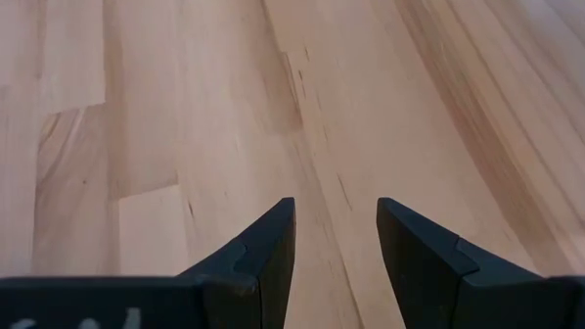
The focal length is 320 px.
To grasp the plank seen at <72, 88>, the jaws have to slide left.
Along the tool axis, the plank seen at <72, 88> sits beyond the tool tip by 14.9 centimetres.
